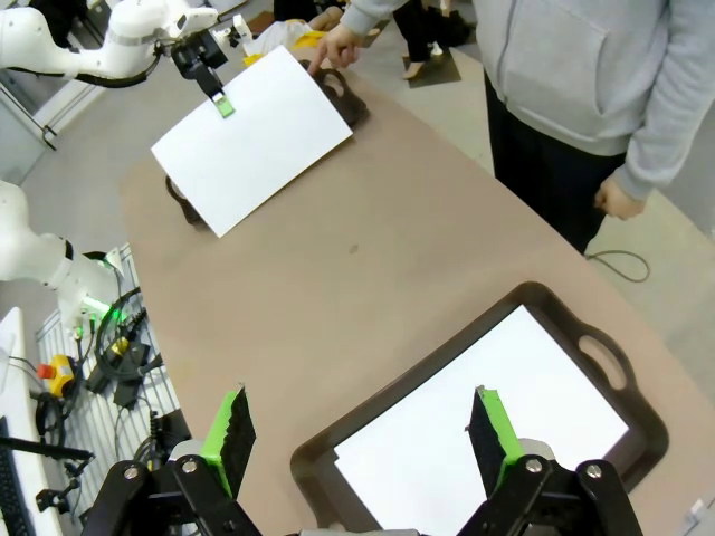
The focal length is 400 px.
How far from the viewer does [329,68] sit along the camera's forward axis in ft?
2.534

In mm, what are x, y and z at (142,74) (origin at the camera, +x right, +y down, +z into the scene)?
(-432, -406, 639)

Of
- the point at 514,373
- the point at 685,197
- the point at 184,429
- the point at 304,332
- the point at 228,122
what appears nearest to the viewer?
the point at 514,373

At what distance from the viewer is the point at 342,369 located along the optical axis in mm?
521

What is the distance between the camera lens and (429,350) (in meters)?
0.502

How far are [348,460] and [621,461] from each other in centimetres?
33.6

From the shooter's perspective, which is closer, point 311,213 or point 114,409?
point 311,213

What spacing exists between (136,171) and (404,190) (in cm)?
66.5

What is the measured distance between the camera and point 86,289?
782mm

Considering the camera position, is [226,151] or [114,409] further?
[114,409]

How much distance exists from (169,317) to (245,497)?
0.327 meters

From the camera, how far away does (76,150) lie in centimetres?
284.1

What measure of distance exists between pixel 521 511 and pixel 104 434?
945mm

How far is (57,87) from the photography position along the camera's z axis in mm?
2933

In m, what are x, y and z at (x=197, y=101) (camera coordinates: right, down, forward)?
(-1.168, -1.274, 2.511)

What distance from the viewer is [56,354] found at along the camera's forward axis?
33.51 inches

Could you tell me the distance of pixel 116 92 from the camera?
3.116 metres

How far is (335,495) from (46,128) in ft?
15.001

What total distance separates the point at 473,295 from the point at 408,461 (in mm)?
228

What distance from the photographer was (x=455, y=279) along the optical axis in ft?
1.750

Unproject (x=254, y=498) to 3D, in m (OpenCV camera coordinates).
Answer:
(-0.142, 0.291, 0.468)

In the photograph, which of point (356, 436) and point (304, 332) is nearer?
point (356, 436)

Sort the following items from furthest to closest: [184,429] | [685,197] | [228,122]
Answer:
[685,197] > [184,429] > [228,122]
